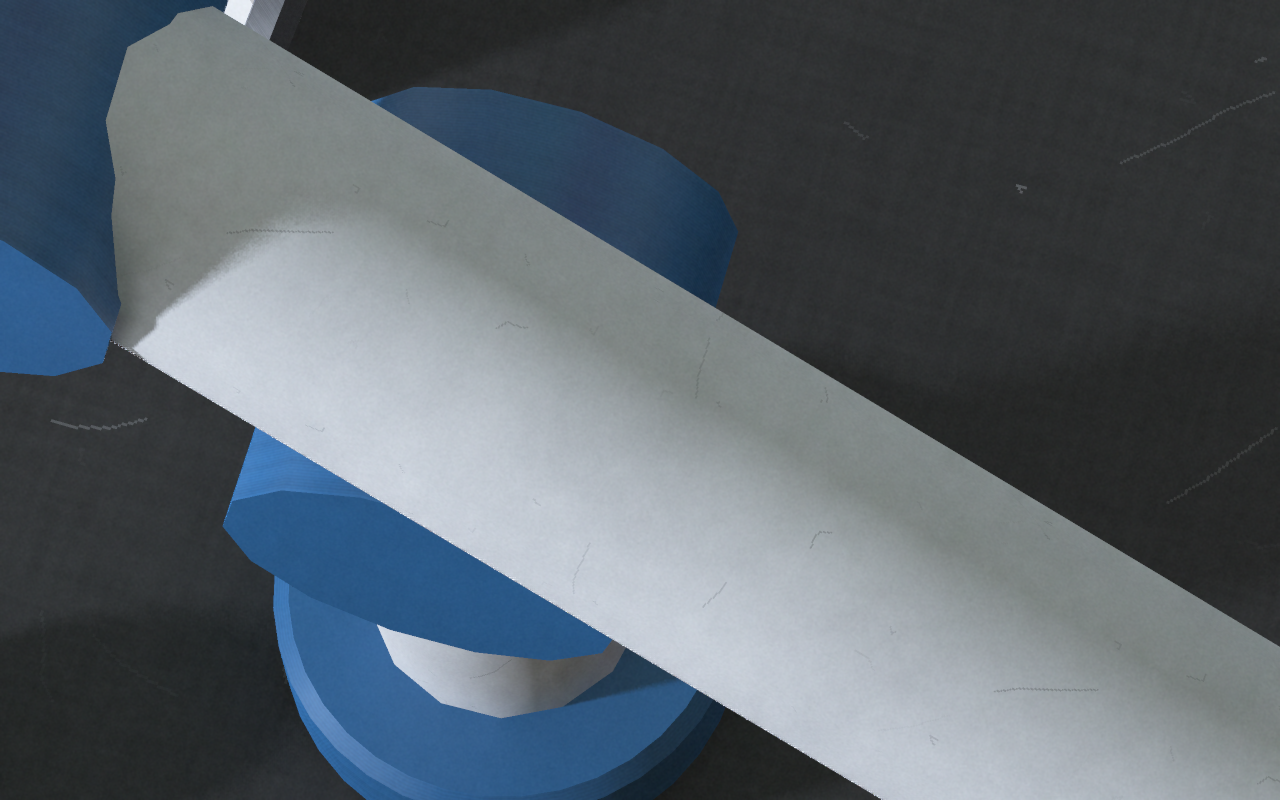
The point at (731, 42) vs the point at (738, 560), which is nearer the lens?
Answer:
point at (738, 560)
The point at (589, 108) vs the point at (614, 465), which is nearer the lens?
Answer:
point at (614, 465)
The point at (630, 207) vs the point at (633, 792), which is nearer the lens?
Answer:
point at (630, 207)
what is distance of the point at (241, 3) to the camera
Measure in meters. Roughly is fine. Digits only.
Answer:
1.17
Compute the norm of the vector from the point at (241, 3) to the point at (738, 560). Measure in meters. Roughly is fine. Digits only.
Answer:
0.33
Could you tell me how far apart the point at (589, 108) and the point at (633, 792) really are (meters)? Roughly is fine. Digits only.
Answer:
0.19
